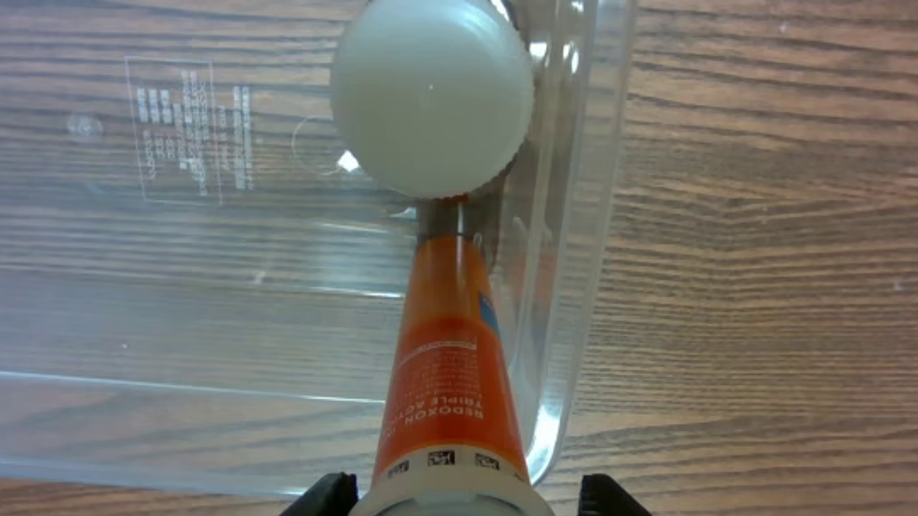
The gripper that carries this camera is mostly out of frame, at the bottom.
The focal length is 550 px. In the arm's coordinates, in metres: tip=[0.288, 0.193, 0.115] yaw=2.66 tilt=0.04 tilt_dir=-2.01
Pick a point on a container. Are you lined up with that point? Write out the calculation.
Container: at (167, 243)
Where the gripper would land: (457, 505)
Gap right in the picture ≈ -0.112 m
Gap up in the picture ≈ 0.011 m
Picture right, in the arm's axes = (cos(yaw), sin(yaw)) = (cos(2.66), sin(2.66)) = (-0.886, 0.463)
Picture up, in the arm's axes = (-sin(yaw), cos(yaw)) = (-0.463, -0.886)
Move = gap right · picture right + gap up · picture up = -0.112 · (-0.886, 0.463) + 0.011 · (-0.463, -0.886) = (0.094, -0.062) m
Goal = tip + move = (0.288, 0.193) + (0.094, -0.062) = (0.382, 0.131) m
Distance to move = √(0.094² + (-0.062)²) = 0.113 m
Lined up (within 0.02 m)? 0.113 ≥ 0.02, so no
